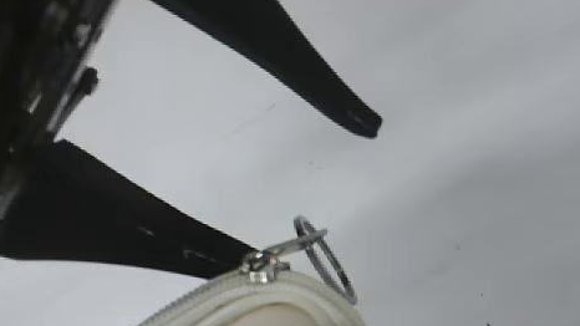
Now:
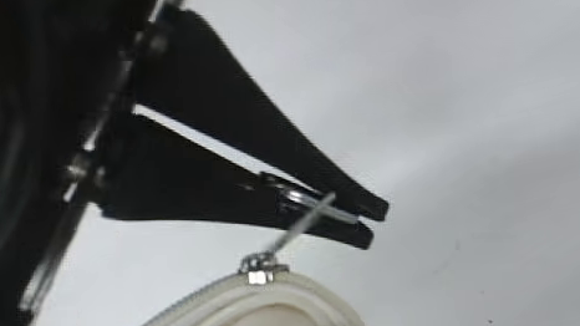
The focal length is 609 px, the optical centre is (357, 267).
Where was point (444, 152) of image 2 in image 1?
[443, 152]
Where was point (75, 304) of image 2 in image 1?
[67, 299]
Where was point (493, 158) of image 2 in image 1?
[492, 159]
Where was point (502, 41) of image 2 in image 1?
[502, 42]
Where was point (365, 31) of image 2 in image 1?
[364, 30]
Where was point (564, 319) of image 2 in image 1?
[561, 321]
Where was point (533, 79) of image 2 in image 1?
[532, 80]
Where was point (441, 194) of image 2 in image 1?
[439, 194]
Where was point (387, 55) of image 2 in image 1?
[387, 54]
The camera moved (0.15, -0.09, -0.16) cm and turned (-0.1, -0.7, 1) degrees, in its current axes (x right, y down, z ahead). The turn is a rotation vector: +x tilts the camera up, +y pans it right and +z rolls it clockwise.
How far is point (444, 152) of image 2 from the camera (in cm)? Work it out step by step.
In image 1: (443, 152)
Lens distortion: small
Without the rotation = (443, 152) rotated by (0.1, 0.7, -1) degrees = (449, 149)
Disparity in x = 449 - 444 = 5 px, too small to triangulate
Depth ≈ 26.5 cm
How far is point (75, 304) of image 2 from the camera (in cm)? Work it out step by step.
In image 1: (67, 299)
Lens distortion: small
Without the rotation = (67, 299) rotated by (0.1, 0.7, -1) degrees = (77, 303)
Disparity in x = 77 - 75 = 2 px, too small to triangulate
Depth ≈ 31.5 cm
